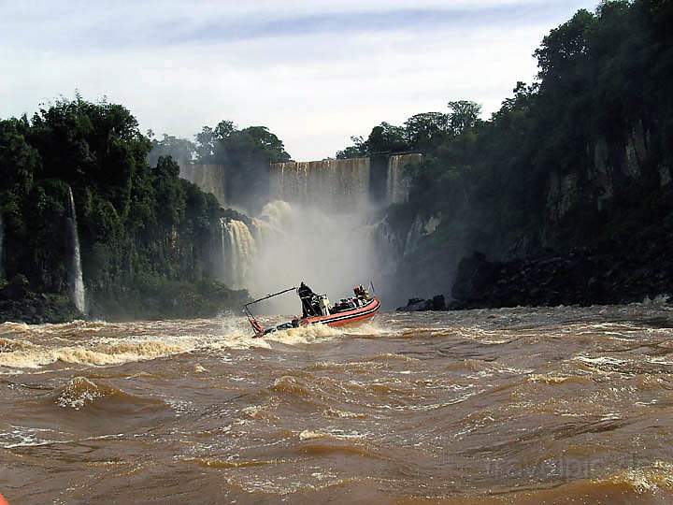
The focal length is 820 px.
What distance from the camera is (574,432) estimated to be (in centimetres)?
1002

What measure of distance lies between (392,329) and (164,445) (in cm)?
2000

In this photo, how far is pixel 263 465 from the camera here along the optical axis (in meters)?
9.31

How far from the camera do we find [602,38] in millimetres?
50844

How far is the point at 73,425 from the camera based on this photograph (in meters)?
12.1

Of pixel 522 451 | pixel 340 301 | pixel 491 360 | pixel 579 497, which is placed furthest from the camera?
pixel 340 301

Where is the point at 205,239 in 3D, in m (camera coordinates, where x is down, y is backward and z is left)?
(-0.95, -62.12, 9.92)

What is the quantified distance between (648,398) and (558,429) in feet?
8.01

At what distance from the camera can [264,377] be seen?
16.9 m

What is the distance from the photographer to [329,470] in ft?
29.3

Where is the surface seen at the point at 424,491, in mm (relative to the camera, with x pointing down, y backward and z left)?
(2370, -8164, -877)

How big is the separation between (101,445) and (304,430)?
2663 millimetres

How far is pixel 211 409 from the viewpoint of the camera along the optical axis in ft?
43.3

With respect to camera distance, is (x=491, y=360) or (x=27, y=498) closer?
(x=27, y=498)

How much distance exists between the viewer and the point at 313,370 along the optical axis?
1722cm

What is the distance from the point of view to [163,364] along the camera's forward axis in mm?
19234

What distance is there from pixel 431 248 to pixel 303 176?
16.9 m

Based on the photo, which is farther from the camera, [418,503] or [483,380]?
[483,380]

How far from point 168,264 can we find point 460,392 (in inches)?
1839

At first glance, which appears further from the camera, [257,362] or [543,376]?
[257,362]

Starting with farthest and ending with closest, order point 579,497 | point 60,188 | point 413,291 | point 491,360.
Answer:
point 413,291, point 60,188, point 491,360, point 579,497

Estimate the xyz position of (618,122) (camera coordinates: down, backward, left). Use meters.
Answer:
(-7.24, -45.69, -15.65)

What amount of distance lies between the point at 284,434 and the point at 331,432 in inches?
24.4
